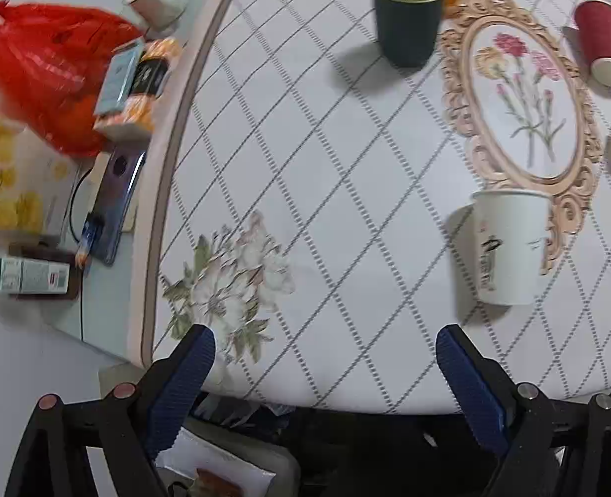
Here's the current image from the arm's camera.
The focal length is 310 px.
Which is nearer to the camera, would you say: point column 474, row 333 or point column 104, row 252?
Answer: point column 474, row 333
i need the depth for point column 125, row 227
I need it in mm. No need to be exact.
Answer: 344 millimeters
How far does point column 424, row 324 lie from the point of view of this shot? I need it in mm. No need to be exact.
Answer: 255 millimeters
Tell me if point column 258, row 447 is nearer to the camera than 300 millimeters. (yes/no)
Answer: no
